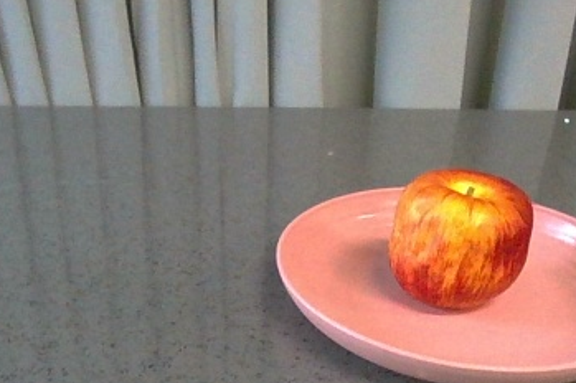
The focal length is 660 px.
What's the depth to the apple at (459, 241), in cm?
30.7 cm, roughly.

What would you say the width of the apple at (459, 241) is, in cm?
Something like 6.6 cm.

